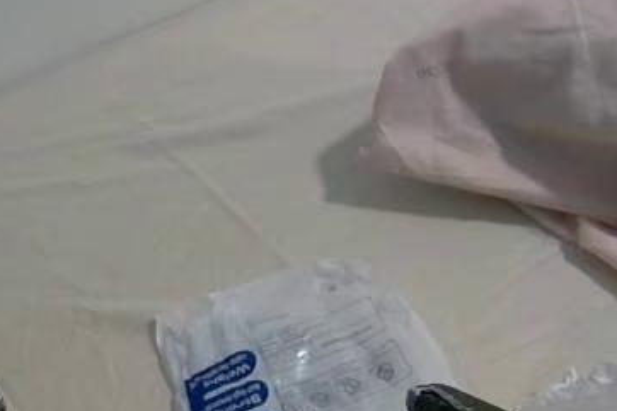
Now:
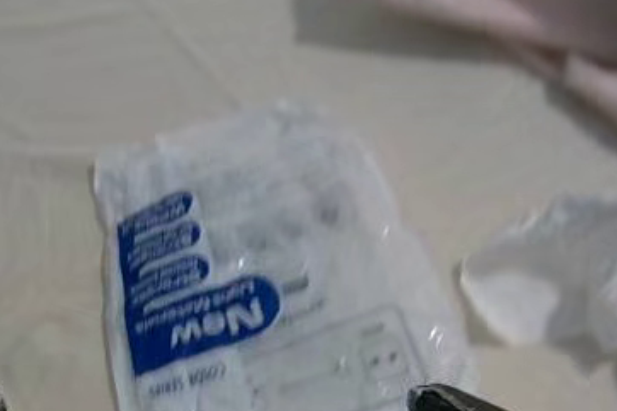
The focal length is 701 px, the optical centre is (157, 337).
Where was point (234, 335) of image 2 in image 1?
out of view
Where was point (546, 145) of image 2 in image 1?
[571, 301]
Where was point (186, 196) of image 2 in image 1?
[250, 357]
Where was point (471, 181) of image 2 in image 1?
[509, 336]
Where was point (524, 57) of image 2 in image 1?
[538, 219]
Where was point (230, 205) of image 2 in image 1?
[291, 362]
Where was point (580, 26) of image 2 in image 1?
[587, 197]
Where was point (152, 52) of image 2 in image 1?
[194, 210]
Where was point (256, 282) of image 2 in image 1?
out of view
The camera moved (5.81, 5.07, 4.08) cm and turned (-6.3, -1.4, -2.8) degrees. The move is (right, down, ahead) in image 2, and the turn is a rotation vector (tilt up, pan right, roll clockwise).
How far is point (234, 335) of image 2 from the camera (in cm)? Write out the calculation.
Match in image 1: out of view, so can't triangulate
Depth by eye: about 38.5 cm
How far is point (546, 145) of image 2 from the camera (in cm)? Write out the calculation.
Match in image 1: (571, 301)
Lens distortion: small
Corrected for the turn = (571, 301) rotated by (6.3, 1.4, 2.8) degrees = (602, 243)
Disparity in y = 243 - 145 = 98 px
Pixels from centre = 243 - 337 = -94 px
Depth = (focal length * move down - pixels from centre * move ahead) / disparity = (701 * 5.07 - (-94) * 4.08) / 98 = (3554.07 - (-383.52)) / 98 = 3937.59 / 98 = 40.2 cm
